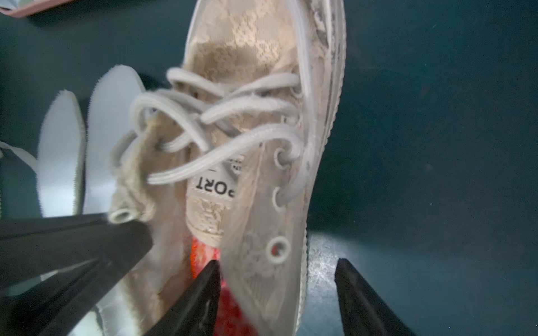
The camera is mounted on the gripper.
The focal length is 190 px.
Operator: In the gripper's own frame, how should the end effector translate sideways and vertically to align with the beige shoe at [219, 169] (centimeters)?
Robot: 2.4 to the left and 4.8 up
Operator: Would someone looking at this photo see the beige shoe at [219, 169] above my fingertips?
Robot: yes
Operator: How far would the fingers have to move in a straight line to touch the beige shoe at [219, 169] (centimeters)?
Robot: 5.5
